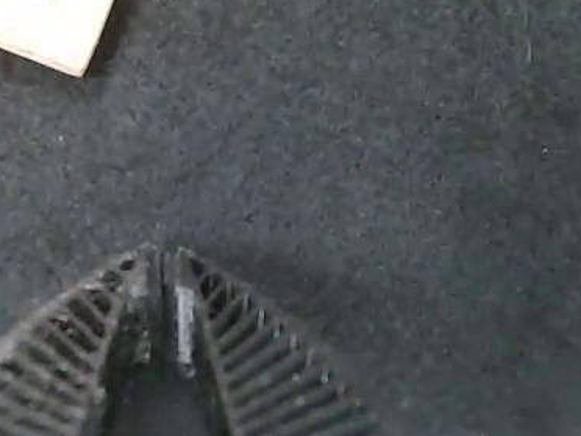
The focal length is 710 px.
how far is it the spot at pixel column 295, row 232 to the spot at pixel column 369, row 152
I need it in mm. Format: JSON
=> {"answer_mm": 22}
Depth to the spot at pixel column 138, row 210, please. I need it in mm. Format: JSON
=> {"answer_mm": 130}
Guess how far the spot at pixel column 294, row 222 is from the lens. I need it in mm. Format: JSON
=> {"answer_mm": 139}
